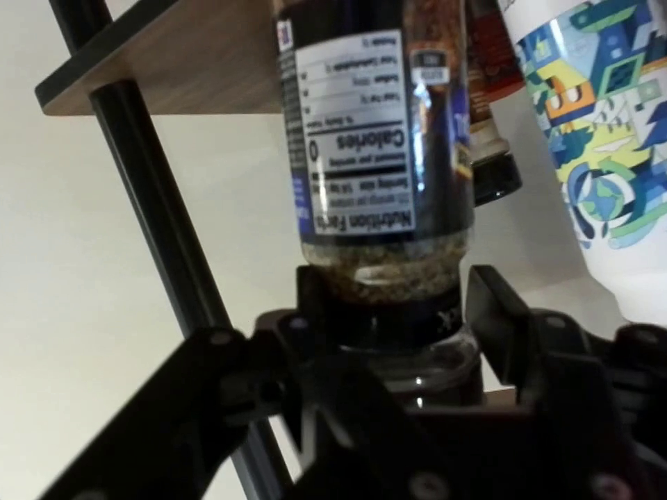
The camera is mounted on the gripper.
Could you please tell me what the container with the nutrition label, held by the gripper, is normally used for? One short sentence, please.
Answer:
It is normally used for storing and dispensing a seasoning or spice.
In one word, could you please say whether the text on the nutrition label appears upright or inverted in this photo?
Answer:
Inverted
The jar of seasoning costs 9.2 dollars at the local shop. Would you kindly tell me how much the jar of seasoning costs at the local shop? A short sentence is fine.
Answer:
The jar of seasoning costs 9.2 dollars.
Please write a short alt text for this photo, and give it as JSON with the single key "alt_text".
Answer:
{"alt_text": "A black gripper holding a seasoning bottle with a nutrition label, near a wooden shelf with a black frame and a colourful patterned container."}
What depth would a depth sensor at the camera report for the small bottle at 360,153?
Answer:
13.2 centimeters
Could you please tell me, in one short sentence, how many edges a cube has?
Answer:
A cube has twelve edges.
